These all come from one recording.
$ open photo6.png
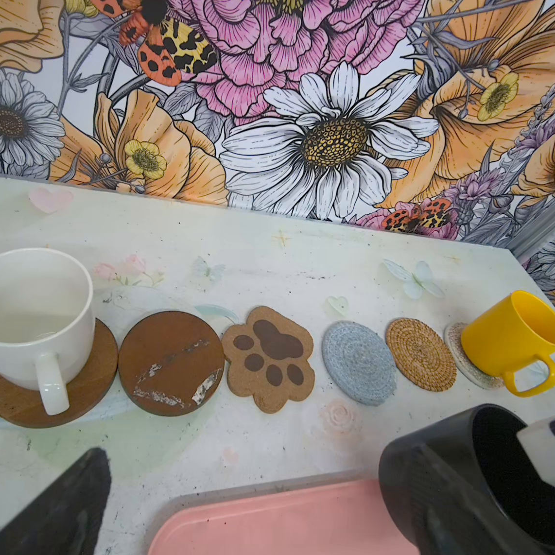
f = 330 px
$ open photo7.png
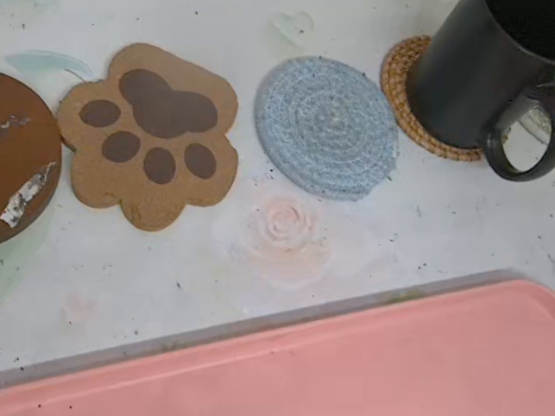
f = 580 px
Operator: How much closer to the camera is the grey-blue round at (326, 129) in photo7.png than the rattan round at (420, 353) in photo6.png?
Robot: 2.4 in
